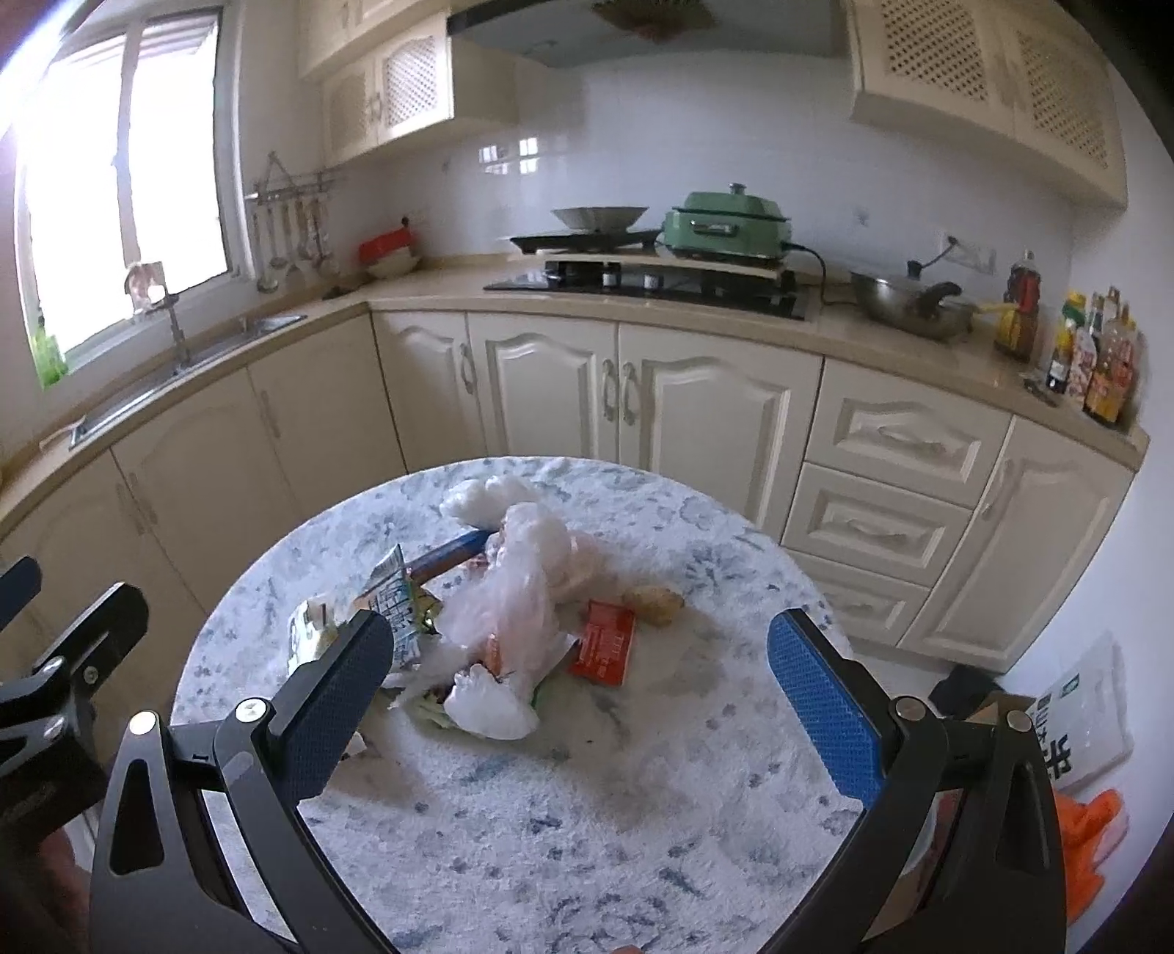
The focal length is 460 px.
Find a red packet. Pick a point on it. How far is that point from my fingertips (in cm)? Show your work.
Where the fingertips would meet: at (580, 607), depth ≈ 12.9 cm
Red packet: at (605, 643), depth ≈ 31.5 cm
Forward = object depth − fingertip depth = 31.5 − 12.9 = 18.6 cm
Right of the fingertips ≈ 2.0 cm
Down from the fingertips ≈ 8.0 cm
Distance = √(forward² + right² + down²) = √(18.6² + 2.0² + 8.0²) = 20.3 cm
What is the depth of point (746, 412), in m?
0.832
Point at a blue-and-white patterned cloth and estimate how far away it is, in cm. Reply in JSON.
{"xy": [670, 809], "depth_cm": 21.2}
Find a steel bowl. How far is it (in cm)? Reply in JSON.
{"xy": [588, 216], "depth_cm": 95.4}
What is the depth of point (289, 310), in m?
1.369
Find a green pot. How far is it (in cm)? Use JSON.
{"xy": [731, 223], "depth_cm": 73.0}
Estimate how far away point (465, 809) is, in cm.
21.5
